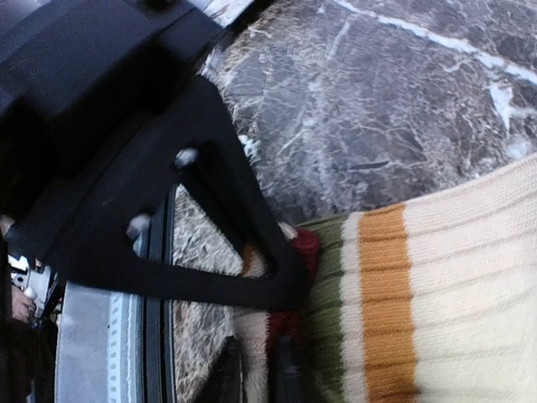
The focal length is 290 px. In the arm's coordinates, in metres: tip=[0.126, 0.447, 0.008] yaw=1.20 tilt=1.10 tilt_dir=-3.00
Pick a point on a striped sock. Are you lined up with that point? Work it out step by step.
Striped sock: pixel (422, 314)
Where the gripper would land if lowered straight down: (261, 348)
Error right in the picture ≈ 0.054 m
Error up in the picture ≈ 0.007 m
Picture right, in the arm's axes = (cos(yaw), sin(yaw)) = (cos(1.20), sin(1.20)) = (0.362, 0.932)
Picture up, in the arm's axes = (-sin(yaw), cos(yaw)) = (-0.932, 0.362)
Move = error right × picture right + error up × picture up = 0.054 × (0.362, 0.932) + 0.007 × (-0.932, 0.362) = (0.013, 0.053) m
New position = tip + move = (0.126, 0.447) + (0.013, 0.053) = (0.139, 0.500) m
Length of the move = √(0.013² + 0.053²) = 0.055 m
Lined up (within 0.02 m)? 0.055 ≥ 0.02, so no
